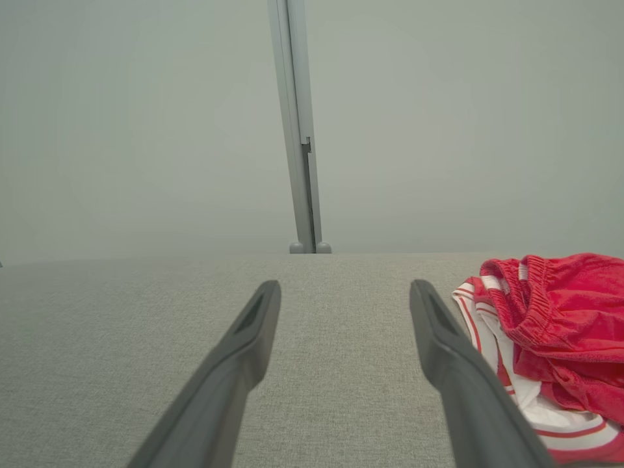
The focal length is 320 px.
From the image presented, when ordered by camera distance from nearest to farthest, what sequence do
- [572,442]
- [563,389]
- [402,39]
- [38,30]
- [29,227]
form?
1. [572,442]
2. [563,389]
3. [402,39]
4. [38,30]
5. [29,227]

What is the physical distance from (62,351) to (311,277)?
0.284m

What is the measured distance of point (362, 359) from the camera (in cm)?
28.7

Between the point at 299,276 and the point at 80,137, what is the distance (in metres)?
0.753

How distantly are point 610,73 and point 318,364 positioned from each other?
2.656 feet

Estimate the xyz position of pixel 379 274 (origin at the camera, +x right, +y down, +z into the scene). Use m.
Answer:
(0.092, 0.055, 0.435)

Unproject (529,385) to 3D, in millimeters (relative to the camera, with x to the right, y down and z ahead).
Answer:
(168, 117, 226)

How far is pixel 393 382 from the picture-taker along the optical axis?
0.856 ft

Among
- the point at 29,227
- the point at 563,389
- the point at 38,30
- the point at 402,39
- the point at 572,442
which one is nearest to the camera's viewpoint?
the point at 572,442

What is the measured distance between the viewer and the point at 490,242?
30.81 inches

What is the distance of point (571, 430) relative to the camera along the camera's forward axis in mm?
181

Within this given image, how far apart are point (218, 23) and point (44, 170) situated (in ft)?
2.030

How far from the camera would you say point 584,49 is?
60.0 centimetres

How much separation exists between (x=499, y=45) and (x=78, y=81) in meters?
0.934

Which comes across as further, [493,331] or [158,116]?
[158,116]

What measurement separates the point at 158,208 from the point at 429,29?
773mm

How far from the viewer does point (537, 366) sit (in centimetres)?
22.5

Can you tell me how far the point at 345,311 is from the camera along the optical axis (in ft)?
1.170

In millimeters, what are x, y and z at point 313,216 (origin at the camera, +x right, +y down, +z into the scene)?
(0, -46, 845)

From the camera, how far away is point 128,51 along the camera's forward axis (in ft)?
2.477

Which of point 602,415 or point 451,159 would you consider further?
point 451,159

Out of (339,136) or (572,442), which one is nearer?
(572,442)

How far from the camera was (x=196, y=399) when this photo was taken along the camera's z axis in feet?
0.211
